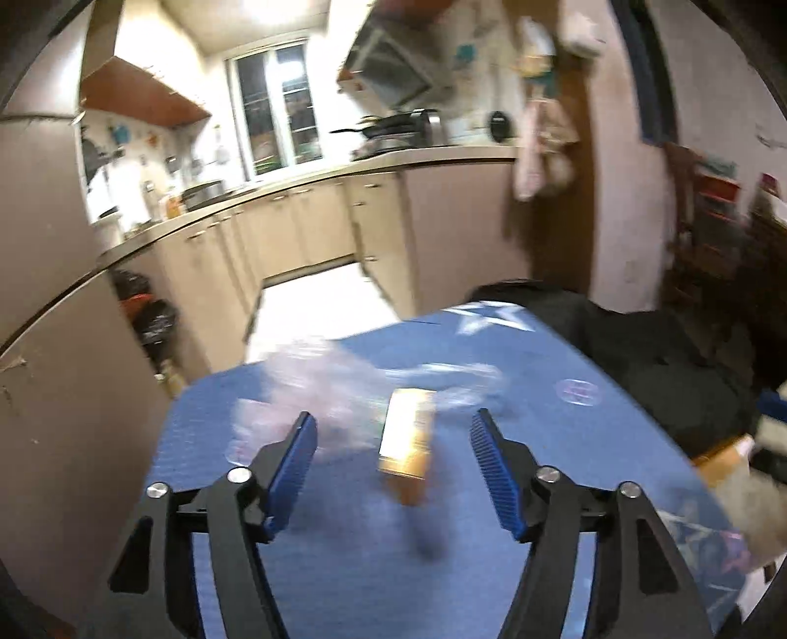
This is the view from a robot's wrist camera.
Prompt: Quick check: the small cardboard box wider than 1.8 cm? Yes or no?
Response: Yes.

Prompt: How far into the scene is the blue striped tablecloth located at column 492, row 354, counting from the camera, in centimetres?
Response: 37.2

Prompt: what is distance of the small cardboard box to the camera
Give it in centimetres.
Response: 22.4

